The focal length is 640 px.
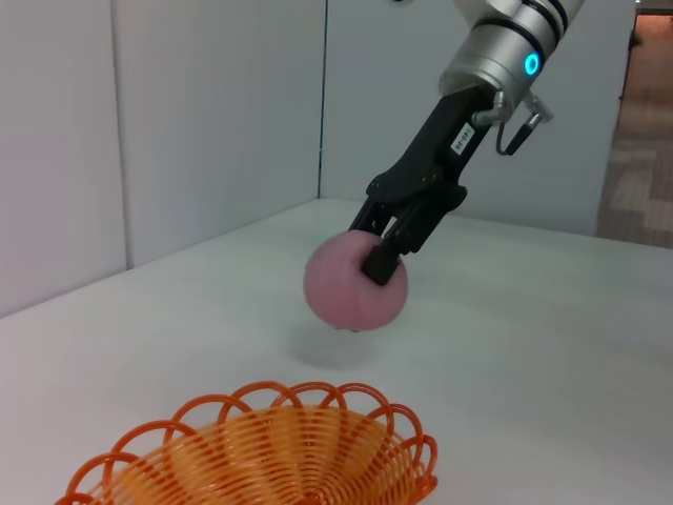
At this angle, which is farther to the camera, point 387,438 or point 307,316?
point 307,316

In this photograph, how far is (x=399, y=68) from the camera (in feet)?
2.754

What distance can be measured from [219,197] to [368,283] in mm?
360

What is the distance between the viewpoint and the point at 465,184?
851 millimetres

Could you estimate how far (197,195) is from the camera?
26.74 inches

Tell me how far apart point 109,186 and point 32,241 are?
88 mm

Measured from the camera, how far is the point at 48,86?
1.629ft

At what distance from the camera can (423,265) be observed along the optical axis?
65.5 centimetres

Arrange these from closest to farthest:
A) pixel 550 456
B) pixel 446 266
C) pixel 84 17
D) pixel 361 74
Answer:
pixel 550 456 < pixel 84 17 < pixel 446 266 < pixel 361 74

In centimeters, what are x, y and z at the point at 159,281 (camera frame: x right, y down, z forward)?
(-15.5, 2.3, 58.5)

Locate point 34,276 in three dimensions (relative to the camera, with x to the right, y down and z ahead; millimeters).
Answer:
(-236, 16, 516)

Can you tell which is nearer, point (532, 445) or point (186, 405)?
point (186, 405)

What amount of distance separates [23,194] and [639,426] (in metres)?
0.457

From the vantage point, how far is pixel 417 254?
27.29 inches

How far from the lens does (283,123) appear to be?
2.645 ft

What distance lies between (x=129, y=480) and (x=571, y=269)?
20.35 inches

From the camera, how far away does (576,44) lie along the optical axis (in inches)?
29.75

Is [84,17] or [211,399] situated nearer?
[211,399]

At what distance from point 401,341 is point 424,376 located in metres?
0.055

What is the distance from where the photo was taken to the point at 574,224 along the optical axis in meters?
0.815

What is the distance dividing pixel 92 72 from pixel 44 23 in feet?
0.180

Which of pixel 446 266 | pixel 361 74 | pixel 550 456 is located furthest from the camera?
pixel 361 74

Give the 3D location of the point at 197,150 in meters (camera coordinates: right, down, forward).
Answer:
(-0.138, -0.109, 0.667)
